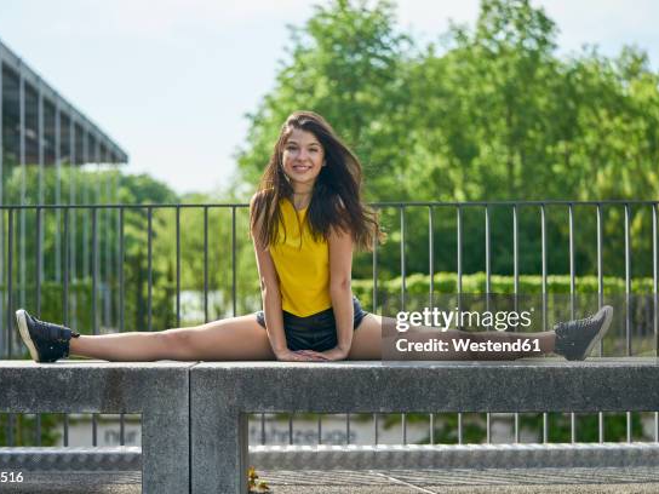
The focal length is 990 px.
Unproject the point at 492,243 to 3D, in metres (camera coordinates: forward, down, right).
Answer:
(32.90, -0.10, 5.41)

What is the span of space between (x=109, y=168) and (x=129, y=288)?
33.5 ft

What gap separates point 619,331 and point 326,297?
4.09 feet

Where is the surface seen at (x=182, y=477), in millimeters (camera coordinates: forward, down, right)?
(3795, 888, -567)

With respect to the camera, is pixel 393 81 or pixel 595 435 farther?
pixel 393 81

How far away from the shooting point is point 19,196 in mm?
20034

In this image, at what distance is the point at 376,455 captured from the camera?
5.28 metres

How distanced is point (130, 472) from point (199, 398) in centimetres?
210

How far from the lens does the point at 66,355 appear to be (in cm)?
422

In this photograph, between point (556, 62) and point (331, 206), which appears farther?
point (556, 62)

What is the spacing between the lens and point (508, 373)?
379 centimetres

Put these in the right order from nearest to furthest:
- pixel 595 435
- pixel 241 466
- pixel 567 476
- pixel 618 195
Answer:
pixel 241 466 < pixel 567 476 < pixel 595 435 < pixel 618 195

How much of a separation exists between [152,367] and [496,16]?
28.8m

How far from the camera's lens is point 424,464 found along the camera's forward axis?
525cm

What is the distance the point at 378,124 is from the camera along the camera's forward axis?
30166 mm

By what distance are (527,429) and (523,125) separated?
690 inches

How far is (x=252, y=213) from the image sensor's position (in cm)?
437

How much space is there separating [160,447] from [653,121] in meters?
29.2

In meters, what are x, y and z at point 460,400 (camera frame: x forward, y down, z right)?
(3.79, 0.59, 0.50)

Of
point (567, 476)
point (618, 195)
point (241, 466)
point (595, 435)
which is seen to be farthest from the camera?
point (618, 195)

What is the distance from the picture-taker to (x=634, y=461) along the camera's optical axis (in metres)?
5.24

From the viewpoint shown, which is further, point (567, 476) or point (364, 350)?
point (567, 476)

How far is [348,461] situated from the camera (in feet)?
17.5
